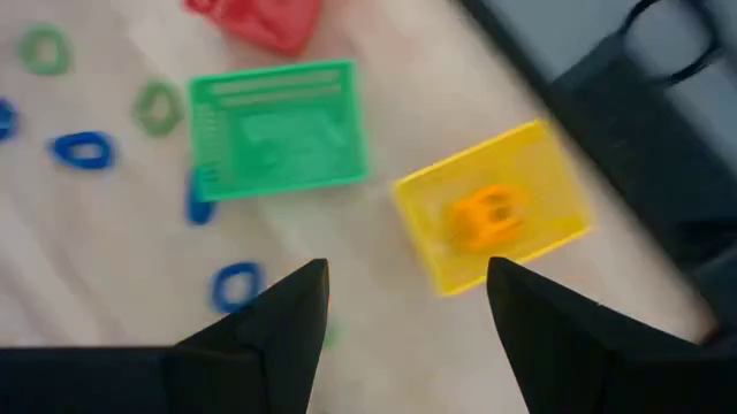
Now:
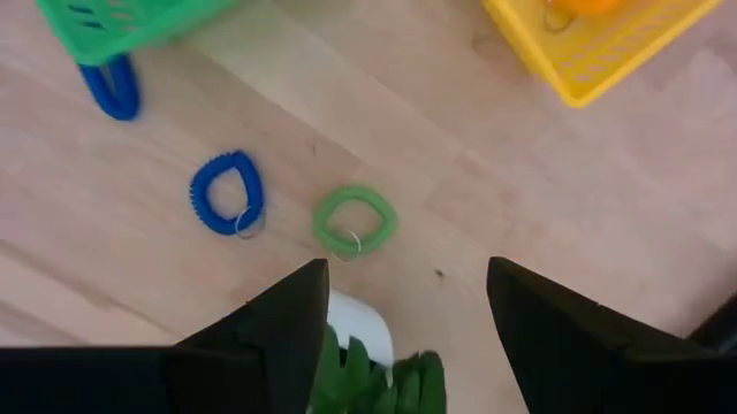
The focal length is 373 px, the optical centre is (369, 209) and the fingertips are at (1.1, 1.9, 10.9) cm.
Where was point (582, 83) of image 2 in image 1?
[453, 285]
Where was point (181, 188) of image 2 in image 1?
[210, 273]
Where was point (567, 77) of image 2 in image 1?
[448, 279]
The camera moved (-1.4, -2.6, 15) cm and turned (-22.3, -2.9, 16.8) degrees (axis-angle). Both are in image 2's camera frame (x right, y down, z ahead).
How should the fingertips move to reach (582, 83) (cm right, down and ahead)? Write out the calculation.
In image 1: (453, 285)
Lens distortion: small
With the camera's turn undone = (453, 285) rotated by (22.3, 2.9, -16.8) degrees = (471, 109)
Parallax in x = 471 - 582 = -111 px
Pixels from centre = 471 - 369 = 102 px
Depth = (focal length * move right - pixels from centre * move ahead) / parallax = (373 * (-1.4) - 102 * 15) / (-111) = (-522.2 - 1530) / (-111) = -2052.2 / (-111) = 18.5 cm
Right of the camera = (x - centre x) * depth / focal length = (582 - 369) * 18.5 / 373 = 10.6 cm
Down from the camera = (y - centre y) * depth / focal length = (83 - 209) * 18.5 / 373 = -6.2 cm
From the fingertips = (right, down, depth) - fingertips = (10.6, -6.2, 18.5) - (1.1, 1.9, 10.9) = (9.5, -8.1, 7.6) cm
Is that point where the fingertips would close? no
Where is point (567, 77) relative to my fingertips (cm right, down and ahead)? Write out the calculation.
In image 1: (448, 279)
Lens distortion: small
With the camera's turn undone = (448, 279) rotated by (22.3, 2.9, -16.8) degrees = (465, 104)
Parallax in x = 465 - 567 = -102 px
Pixels from centre = 465 - 369 = 96 px
Depth = (focal length * move right - pixels from centre * move ahead) / parallax = (373 * (-1.4) - 96 * 15) / (-102) = (-522.2 - 1440) / (-102) = -1962.2 / (-102) = 19.2 cm
Right of the camera ~ 10.3 cm
Down from the camera ~ -6.9 cm
From the fingertips = (right, down, depth) - fingertips = (10.3, -6.9, 19.2) - (1.1, 1.9, 10.9) = (9.2, -8.8, 8.3) cm
Is that point where the fingertips would close? no
